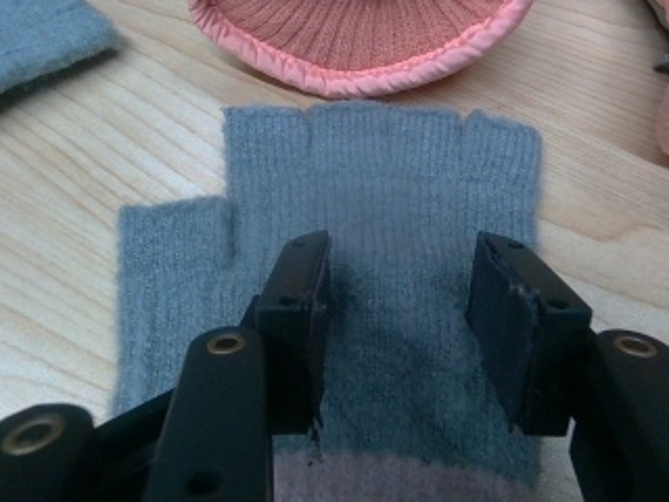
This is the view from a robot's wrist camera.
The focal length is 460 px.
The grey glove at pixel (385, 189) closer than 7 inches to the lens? Yes.
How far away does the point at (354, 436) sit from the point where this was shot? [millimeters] 86 millimeters.
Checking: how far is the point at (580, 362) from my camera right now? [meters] 0.066 meters.
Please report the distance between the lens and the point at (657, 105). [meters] 0.146 meters.
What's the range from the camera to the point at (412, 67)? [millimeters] 135 millimeters.
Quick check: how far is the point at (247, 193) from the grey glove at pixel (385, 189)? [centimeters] 3.5 centimeters.
